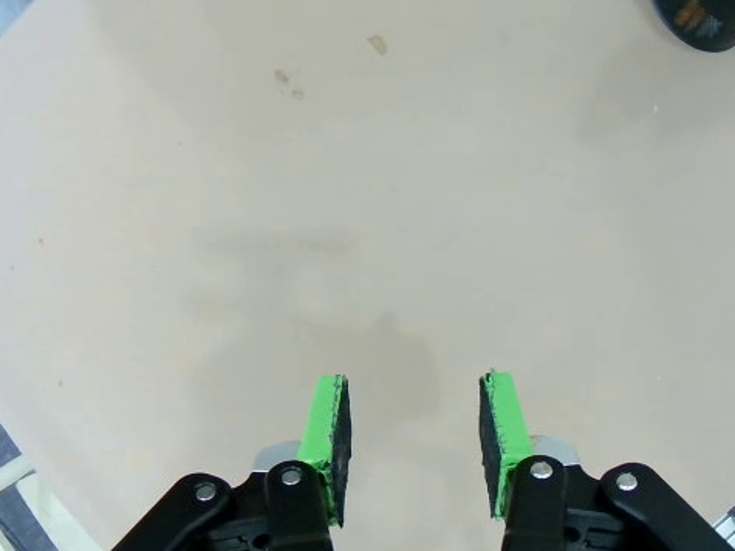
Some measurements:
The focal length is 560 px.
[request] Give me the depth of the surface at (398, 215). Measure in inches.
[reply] Estimated at 12.4 in.
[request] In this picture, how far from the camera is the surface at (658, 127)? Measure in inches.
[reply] It's about 11.8 in away.
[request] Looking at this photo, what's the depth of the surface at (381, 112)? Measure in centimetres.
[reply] That's 30.8 cm.
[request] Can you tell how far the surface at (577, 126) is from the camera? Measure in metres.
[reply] Roughly 0.303 m.
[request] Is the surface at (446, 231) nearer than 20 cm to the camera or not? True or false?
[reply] false
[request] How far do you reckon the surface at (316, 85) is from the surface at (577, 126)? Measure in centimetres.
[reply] Around 15.4 cm, point to point.
